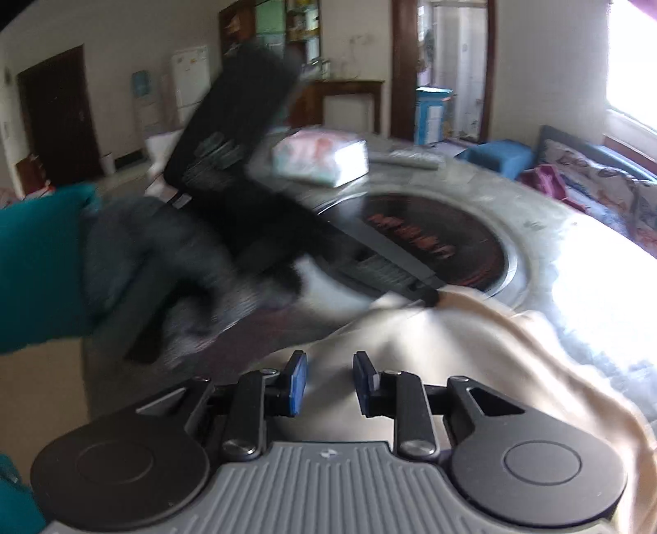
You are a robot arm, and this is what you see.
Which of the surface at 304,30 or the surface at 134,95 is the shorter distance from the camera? the surface at 304,30
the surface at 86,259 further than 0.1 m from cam yes
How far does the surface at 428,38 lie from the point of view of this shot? 2.71 m
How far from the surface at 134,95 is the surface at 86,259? 4.84 m
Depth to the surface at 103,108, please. 2.90 m
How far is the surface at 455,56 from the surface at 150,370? 4.69 m
